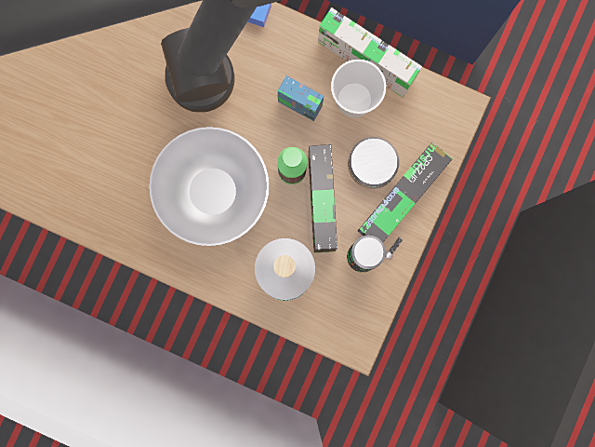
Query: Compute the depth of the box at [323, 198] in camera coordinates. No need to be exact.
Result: Looks like 1.5m.
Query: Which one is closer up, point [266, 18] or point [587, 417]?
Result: The nearer one is point [266, 18].
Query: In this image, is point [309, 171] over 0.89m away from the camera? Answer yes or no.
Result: Yes
